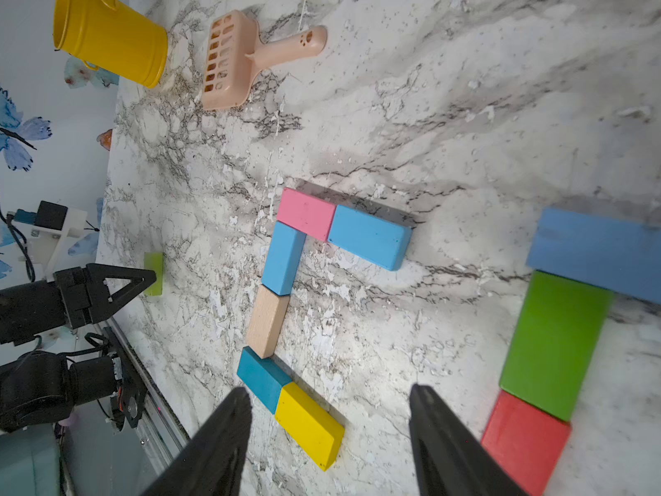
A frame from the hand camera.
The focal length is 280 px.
[request] Quick one: depth of the blue block at (628,265)?
[reply] around 12.3 centimetres
[request] Let me know the depth of the spot at pixel (387,265).
[reply] around 18.6 centimetres
[request] Could you check if the spot at pixel (482,74) is closer to the camera than 8 centimetres? (Y/N)
[reply] N
